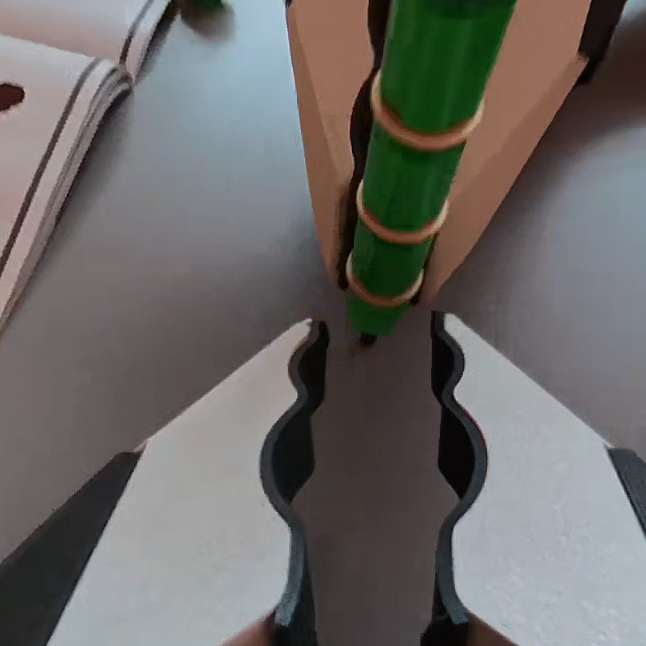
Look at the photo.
The camera depth at the spot at (265, 134) is 22.0 cm.
Judging by eye, the spot at (52, 418) is 17.2 cm from the camera.
The camera is separated from the spot at (93, 570) by 7.7 cm.
The spot at (256, 55) sits 23.7 cm from the camera.
